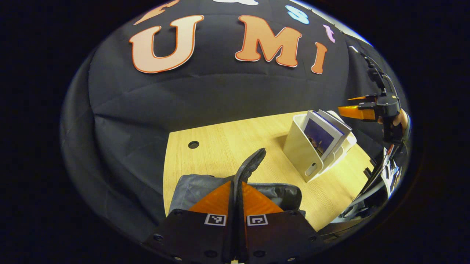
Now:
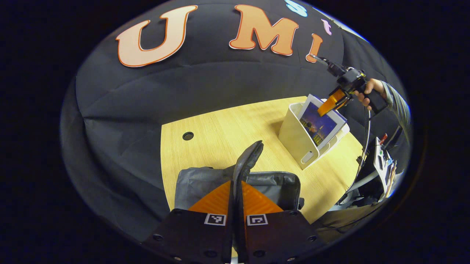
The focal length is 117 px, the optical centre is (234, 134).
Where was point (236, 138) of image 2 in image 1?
[240, 149]
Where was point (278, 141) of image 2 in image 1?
[282, 154]
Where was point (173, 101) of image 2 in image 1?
[181, 109]
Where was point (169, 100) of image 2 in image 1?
[177, 108]
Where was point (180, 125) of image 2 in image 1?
[187, 134]
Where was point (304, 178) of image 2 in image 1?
[307, 190]
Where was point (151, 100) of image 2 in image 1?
[161, 107]
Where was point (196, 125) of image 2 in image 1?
[203, 135]
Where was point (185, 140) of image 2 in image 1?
[190, 148]
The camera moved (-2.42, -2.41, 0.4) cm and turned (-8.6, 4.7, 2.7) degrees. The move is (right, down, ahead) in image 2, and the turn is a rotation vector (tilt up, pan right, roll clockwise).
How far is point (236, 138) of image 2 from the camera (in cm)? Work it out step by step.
Match in image 1: (240, 149)
Lens distortion: small
With the camera's turn undone = (240, 149) rotated by (8.6, -4.7, -2.7) degrees = (231, 131)
Parallax in y = 131 - 138 = -7 px, too small to triangulate
Depth ≈ 54.8 cm
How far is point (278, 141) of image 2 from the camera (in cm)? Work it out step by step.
Match in image 1: (282, 154)
Lens distortion: small
With the camera's turn undone = (282, 154) rotated by (8.6, -4.7, -2.7) degrees = (271, 134)
Parallax in x = 271 - 278 = -7 px, too small to triangulate
Depth ≈ 54.4 cm
